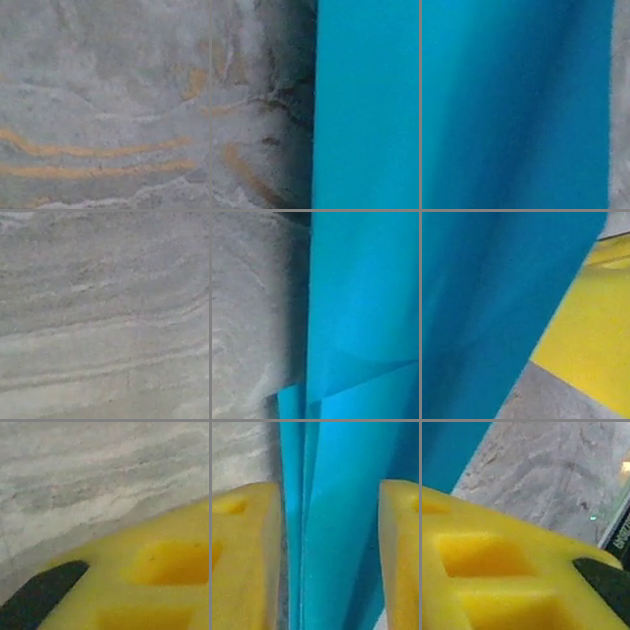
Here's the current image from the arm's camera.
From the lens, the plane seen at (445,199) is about 11.0 cm away.
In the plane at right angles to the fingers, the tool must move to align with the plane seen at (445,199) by 2.5 cm to the right and 4.7 cm up.
